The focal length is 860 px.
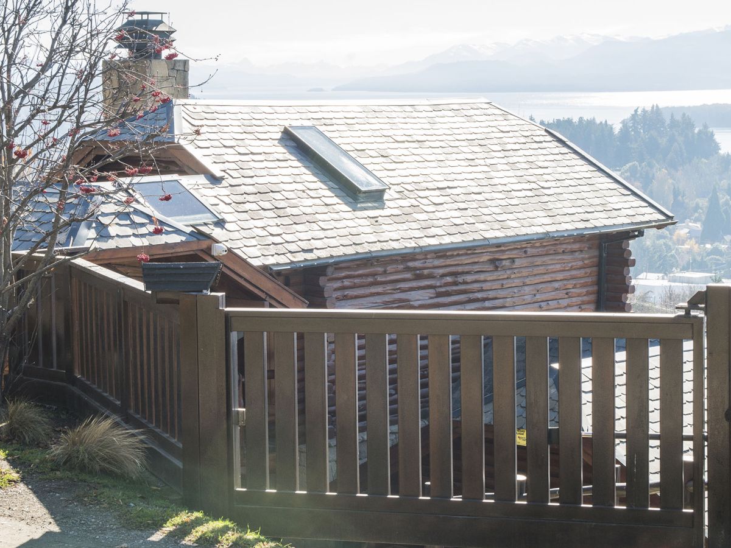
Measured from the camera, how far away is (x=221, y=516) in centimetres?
437

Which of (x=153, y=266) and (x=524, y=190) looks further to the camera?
(x=524, y=190)

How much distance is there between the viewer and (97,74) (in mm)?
6388

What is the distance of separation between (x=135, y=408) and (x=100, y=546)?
1.45 metres

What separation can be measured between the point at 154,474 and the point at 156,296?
3.89 feet

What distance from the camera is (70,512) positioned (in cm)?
426

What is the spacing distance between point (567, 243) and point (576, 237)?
20cm

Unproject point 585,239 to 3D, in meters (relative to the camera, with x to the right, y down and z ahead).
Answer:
(4.08, -0.64, 15.99)

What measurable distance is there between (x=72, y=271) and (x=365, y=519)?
3.07 m

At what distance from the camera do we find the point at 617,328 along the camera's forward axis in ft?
12.9

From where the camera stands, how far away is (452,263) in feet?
46.2

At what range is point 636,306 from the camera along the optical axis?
7886 cm

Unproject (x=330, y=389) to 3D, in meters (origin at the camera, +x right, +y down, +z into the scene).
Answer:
(-0.48, 1.59, 11.78)

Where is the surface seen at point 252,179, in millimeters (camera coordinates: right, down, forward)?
(-1763, -1468, 13423)

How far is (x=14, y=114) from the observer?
6.35 m

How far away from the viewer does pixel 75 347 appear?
6.20m

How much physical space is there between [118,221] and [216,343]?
193 inches

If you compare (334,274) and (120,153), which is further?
(334,274)

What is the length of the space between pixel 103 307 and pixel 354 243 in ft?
24.0

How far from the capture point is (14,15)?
20.3 ft

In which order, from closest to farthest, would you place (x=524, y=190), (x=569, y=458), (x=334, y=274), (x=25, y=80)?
(x=569, y=458) < (x=25, y=80) < (x=334, y=274) < (x=524, y=190)

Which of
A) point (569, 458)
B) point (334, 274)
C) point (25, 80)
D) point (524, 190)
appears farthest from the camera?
point (524, 190)

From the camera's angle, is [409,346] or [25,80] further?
[25,80]
